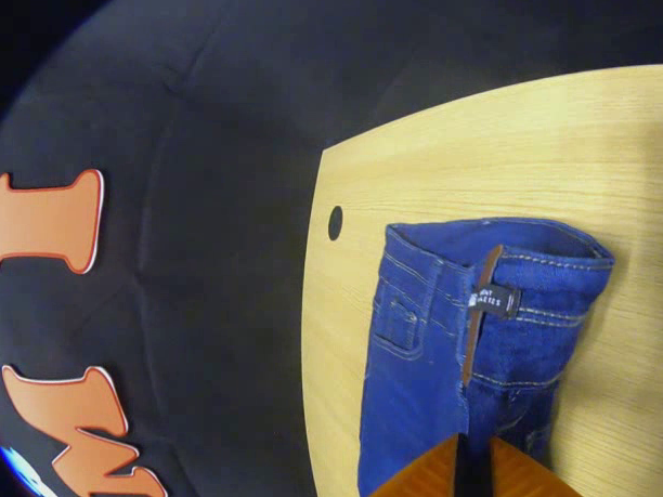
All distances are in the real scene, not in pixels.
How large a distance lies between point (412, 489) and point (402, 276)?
0.776ft

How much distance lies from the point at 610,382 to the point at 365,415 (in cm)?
30.3

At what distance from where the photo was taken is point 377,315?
0.35m

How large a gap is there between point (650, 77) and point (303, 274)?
623 mm

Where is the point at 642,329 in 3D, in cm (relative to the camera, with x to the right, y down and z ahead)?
(14.0, 4.0, 10.6)

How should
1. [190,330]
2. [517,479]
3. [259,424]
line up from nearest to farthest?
[517,479], [190,330], [259,424]

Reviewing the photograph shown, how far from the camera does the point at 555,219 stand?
0.543 ft

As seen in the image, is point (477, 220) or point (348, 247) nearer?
point (477, 220)

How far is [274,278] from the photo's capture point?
25.01 inches

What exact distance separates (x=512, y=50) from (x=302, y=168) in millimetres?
464

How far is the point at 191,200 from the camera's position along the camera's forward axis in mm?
542

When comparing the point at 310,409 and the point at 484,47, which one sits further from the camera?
the point at 310,409

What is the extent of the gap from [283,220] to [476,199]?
1.468 feet

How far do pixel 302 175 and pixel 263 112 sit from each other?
0.528 ft

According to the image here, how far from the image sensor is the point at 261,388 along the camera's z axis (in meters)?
0.62

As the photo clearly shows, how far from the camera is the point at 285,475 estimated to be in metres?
0.65

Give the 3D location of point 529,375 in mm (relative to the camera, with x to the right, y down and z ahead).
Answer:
(89, 67, 130)

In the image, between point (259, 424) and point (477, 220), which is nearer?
point (477, 220)

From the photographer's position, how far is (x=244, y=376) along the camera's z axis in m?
0.60

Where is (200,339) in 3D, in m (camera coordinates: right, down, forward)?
(-0.240, 0.162, 0.560)

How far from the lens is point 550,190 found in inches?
6.71

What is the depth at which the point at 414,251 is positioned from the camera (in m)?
0.29

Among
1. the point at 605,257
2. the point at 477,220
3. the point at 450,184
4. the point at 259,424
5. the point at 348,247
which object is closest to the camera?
the point at 605,257
